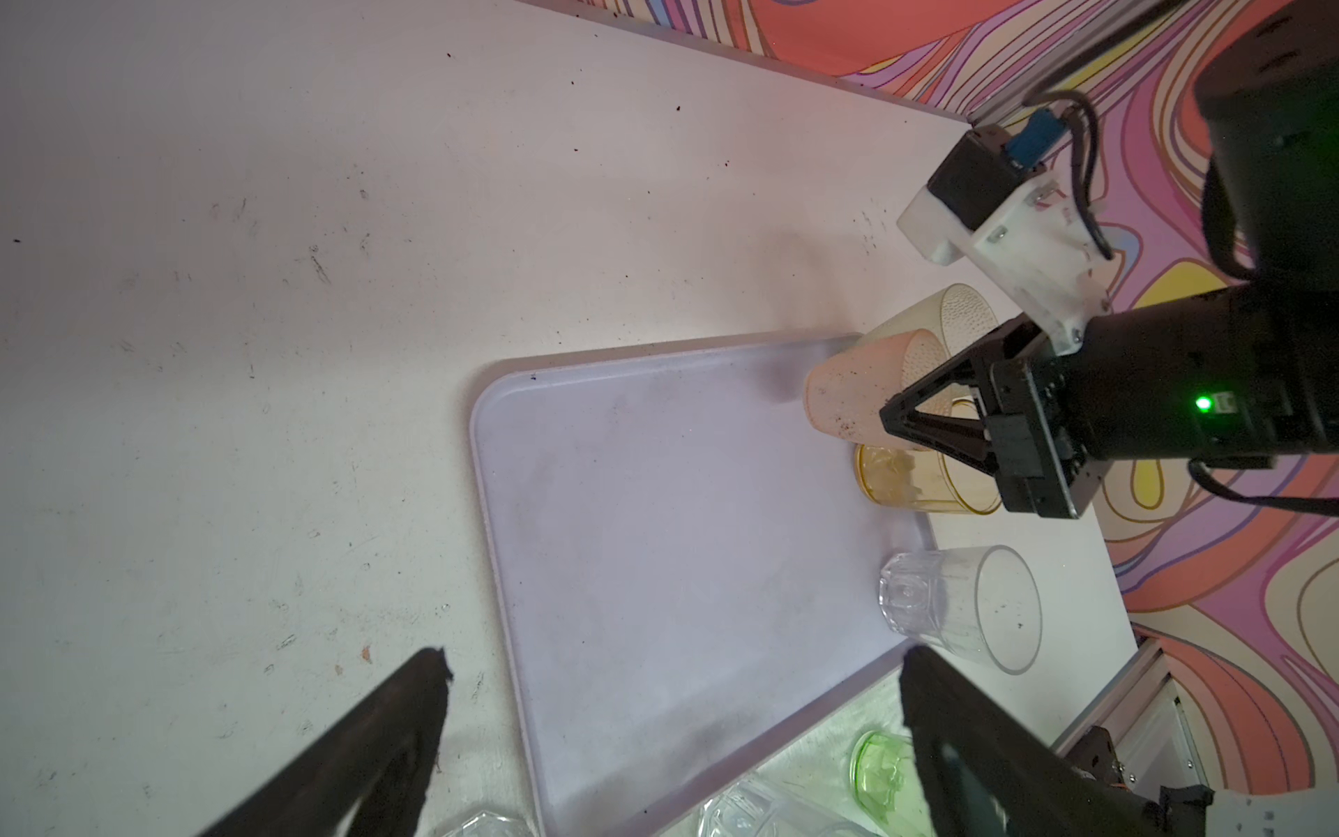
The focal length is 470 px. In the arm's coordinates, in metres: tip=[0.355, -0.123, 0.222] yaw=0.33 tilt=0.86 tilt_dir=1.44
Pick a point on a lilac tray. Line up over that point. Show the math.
Lilac tray: at (690, 545)
Going straight down, the gripper lands at: (504, 602)
Offset right in the picture ≈ 0.125 m
Offset up in the picture ≈ 0.030 m
Picture right, in the arm's axes = (cos(yaw), sin(yaw)) = (cos(0.33), sin(0.33)) = (0.946, 0.324)
Picture up, in the arm's axes = (-sin(yaw), cos(yaw)) = (-0.324, 0.946)
Move = offset right × picture right + offset up × picture up = 0.125 × (0.946, 0.324) + 0.030 × (-0.324, 0.946) = (0.109, 0.069) m
Target = tip + move = (0.355, -0.123) + (0.109, 0.069) = (0.464, -0.054) m
Distance to move = √(0.109² + 0.069²) = 0.129 m
Already lined up (within 0.02 m)? 0.129 ≥ 0.02, so no
